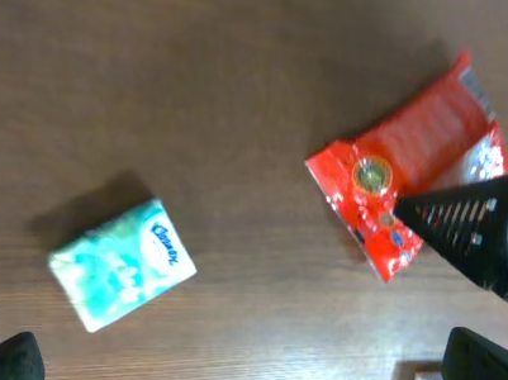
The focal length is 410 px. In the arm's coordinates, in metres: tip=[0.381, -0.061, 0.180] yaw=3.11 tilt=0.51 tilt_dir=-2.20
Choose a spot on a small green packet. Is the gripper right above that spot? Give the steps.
Small green packet: at (127, 260)
Going straight down, the gripper lands at: (161, 251)
Offset right in the image ≈ -0.021 m
Offset up in the image ≈ -0.005 m
Image right, in the arm's axes = (cos(yaw), sin(yaw)) = (cos(3.11), sin(3.11)) = (-1.000, 0.032)
Image up, in the arm's axes = (-sin(yaw), cos(yaw)) = (-0.032, -1.000)
Move = offset right × image right + offset up × image up = -0.021 × (-1.000, 0.032) + (-0.005) × (-0.032, -1.000) = (0.021, 0.004) m
Target = tip + move = (0.381, -0.061) + (0.021, 0.004) = (0.402, -0.057) m
Distance to move = √(0.021² + 0.004²) = 0.021 m
Lined up (within 0.02 m)? 0.021 ≥ 0.02, so no
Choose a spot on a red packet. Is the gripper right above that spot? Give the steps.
Red packet: at (435, 148)
Going straight down, the gripper lands at: (161, 251)
Offset right in the image ≈ 0.197 m
Offset up in the image ≈ 0.070 m
Image right, in the arm's axes = (cos(yaw), sin(yaw)) = (cos(3.11), sin(3.11)) = (-1.000, 0.032)
Image up, in the arm's axes = (-sin(yaw), cos(yaw)) = (-0.032, -1.000)
Move = offset right × image right + offset up × image up = 0.197 × (-1.000, 0.032) + 0.070 × (-0.032, -1.000) = (-0.199, -0.064) m
Target = tip + move = (0.381, -0.061) + (-0.199, -0.064) = (0.182, -0.125) m
Distance to move = √((-0.199)² + (-0.064)²) = 0.209 m
Lined up (within 0.02 m)? 0.209 ≥ 0.02, so no
